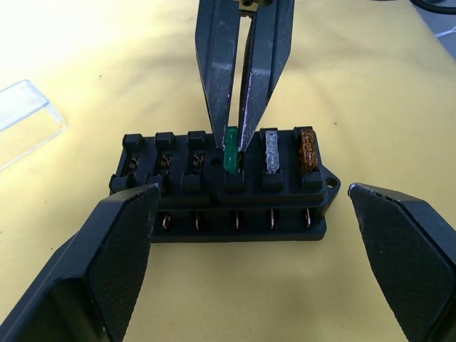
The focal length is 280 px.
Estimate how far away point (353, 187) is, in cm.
9.8
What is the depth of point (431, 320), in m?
0.061
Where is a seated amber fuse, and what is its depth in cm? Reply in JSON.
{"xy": [309, 160], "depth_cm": 10.8}
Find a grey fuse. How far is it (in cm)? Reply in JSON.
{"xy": [271, 137], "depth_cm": 11.2}
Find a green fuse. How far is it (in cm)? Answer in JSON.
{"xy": [230, 159], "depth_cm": 10.6}
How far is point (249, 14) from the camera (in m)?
0.109
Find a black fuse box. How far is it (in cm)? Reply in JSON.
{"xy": [209, 204], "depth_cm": 11.2}
